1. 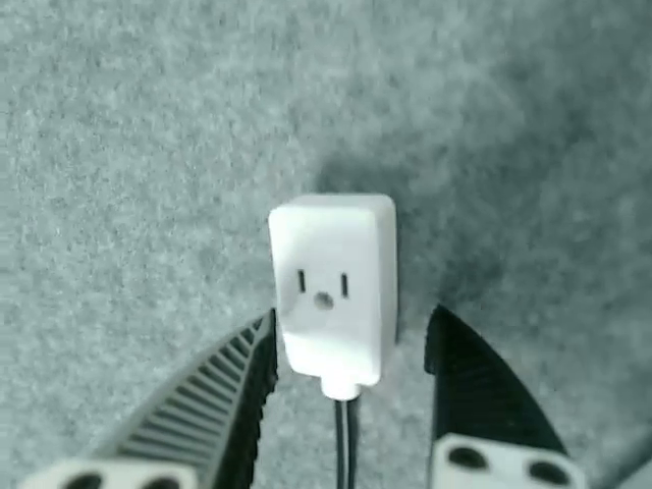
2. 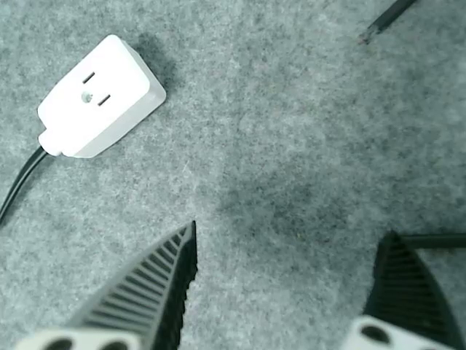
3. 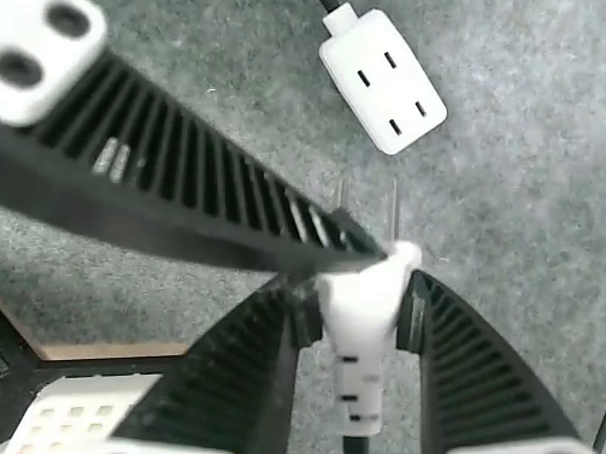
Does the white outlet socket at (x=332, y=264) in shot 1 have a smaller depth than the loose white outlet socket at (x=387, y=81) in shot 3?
yes
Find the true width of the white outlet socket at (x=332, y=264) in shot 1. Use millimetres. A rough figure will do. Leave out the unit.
39
